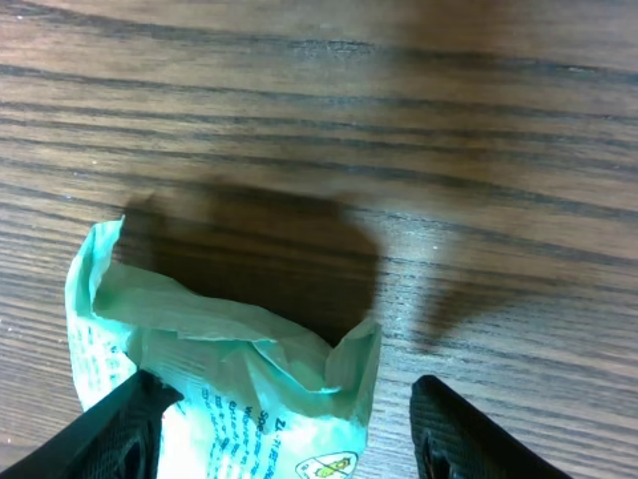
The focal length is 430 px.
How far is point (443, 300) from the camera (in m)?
0.095
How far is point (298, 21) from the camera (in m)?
0.073
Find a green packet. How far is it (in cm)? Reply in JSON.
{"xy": [266, 421], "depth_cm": 8.4}
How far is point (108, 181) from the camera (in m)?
0.100
